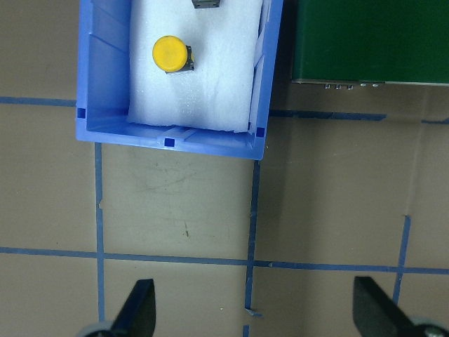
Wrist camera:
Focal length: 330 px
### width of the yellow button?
38 mm

